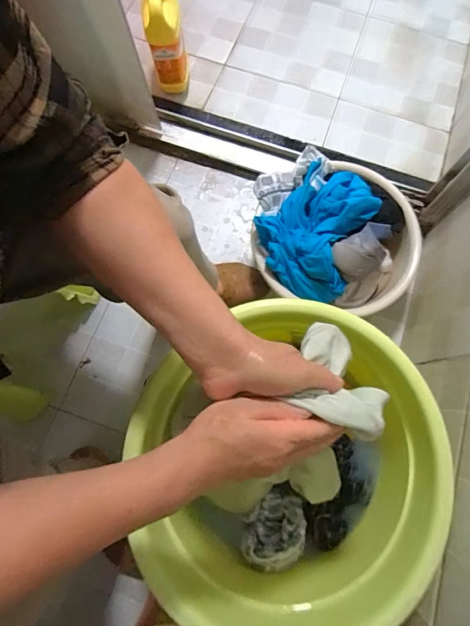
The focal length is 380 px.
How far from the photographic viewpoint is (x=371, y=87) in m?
0.87

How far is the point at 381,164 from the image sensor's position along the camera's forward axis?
32.79 inches

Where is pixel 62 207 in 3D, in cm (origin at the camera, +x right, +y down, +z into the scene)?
(-13.5, -8.7, 30.9)

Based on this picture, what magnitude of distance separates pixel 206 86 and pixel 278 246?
0.53m

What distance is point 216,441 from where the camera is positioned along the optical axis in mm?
310

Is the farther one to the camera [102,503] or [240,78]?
[240,78]

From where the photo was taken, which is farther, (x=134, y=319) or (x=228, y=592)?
(x=134, y=319)

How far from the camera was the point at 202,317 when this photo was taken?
1.047 feet

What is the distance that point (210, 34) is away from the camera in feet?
3.02

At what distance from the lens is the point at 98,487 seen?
1.011 feet

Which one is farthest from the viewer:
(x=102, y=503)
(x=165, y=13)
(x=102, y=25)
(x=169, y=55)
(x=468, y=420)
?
(x=169, y=55)

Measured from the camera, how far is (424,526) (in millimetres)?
433

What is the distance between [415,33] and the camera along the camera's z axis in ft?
2.94

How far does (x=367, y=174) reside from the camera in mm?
719

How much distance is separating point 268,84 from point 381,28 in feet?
1.16

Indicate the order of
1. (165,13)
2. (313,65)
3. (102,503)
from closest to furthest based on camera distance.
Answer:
1. (102,503)
2. (165,13)
3. (313,65)

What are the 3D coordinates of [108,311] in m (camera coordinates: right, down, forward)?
(-0.253, -0.012, 0.816)

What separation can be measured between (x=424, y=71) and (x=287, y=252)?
669mm

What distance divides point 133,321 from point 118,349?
0.206 feet

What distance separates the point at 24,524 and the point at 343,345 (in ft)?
0.96

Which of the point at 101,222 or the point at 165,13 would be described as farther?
the point at 165,13

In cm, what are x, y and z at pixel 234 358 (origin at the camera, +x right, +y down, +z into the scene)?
(0.2, 3.3, 31.8)

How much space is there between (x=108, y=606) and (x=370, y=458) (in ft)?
1.63
